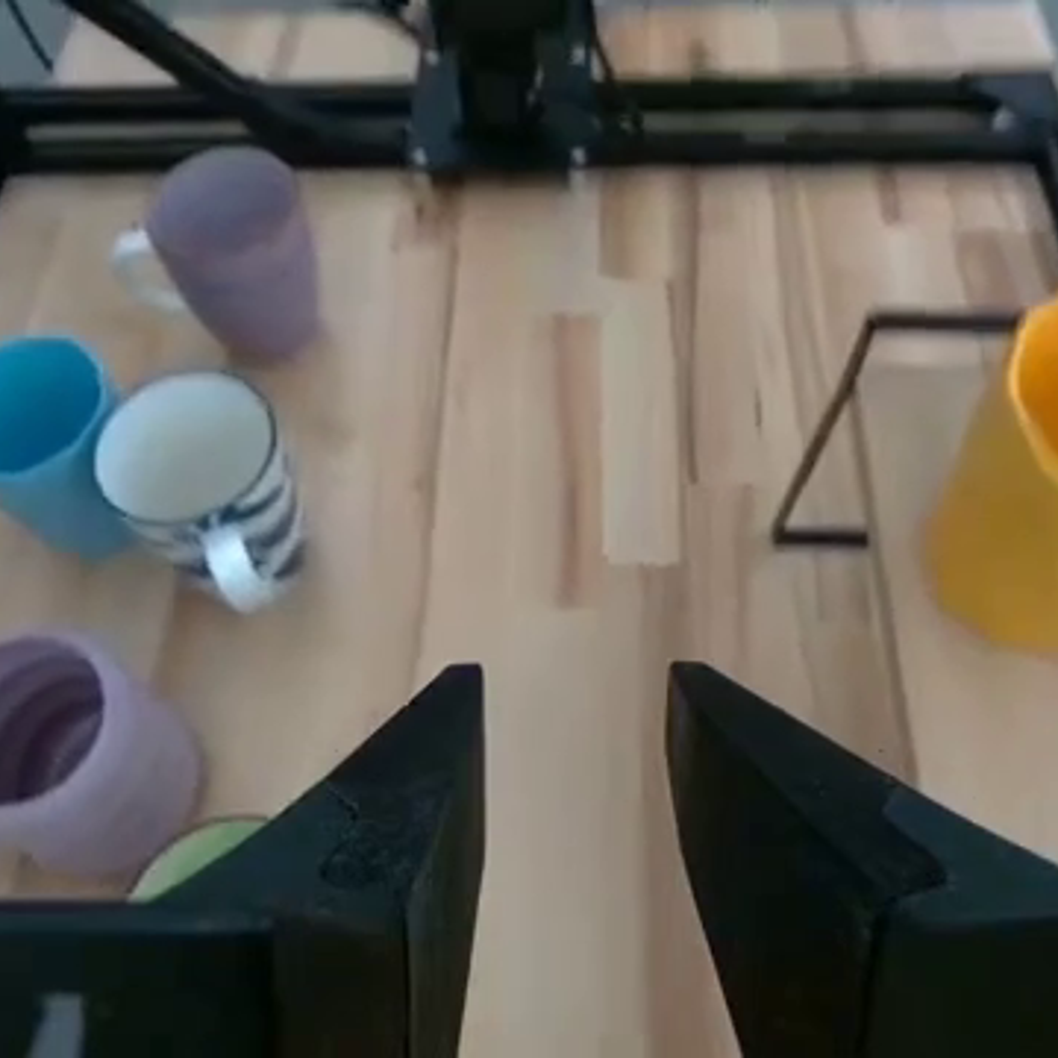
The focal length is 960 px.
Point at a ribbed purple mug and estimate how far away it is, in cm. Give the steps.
Position in the image: (63, 789)
Opposite edges: (17, 846), (32, 635)
Apparent size = √((32 - 17)² + (846 - 635)²) = 212 px
Actual size ≈ 8.6 cm
Depth = focal length × actual size / apparent size = 960 × 8.6 / 212 = 38.9 cm
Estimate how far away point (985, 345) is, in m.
0.389
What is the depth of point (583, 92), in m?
0.656
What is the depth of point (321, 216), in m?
0.657
